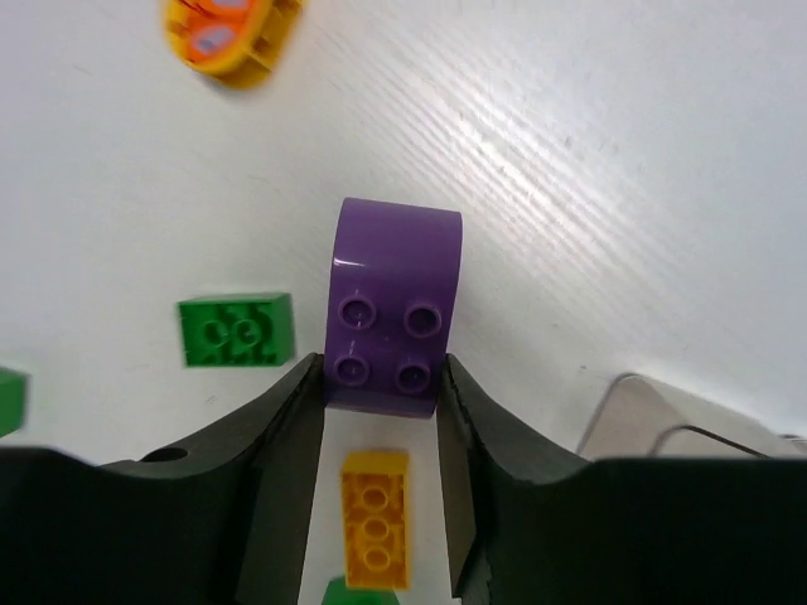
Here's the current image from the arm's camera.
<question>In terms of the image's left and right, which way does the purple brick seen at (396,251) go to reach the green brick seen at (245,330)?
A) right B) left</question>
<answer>B</answer>
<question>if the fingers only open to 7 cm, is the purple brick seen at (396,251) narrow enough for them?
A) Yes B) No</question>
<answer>A</answer>
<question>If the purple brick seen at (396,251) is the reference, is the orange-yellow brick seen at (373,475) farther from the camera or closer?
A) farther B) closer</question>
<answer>A</answer>
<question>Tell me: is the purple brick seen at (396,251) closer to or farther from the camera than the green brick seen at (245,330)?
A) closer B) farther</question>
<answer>A</answer>
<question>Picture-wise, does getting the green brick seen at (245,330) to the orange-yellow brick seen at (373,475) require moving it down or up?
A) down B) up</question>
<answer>A</answer>
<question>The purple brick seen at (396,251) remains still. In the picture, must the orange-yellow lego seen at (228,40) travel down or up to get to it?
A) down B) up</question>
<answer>A</answer>
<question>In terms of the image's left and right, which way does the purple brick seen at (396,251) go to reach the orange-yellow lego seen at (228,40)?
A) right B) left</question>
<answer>B</answer>
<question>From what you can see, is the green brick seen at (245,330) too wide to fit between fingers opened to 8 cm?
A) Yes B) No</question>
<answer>B</answer>
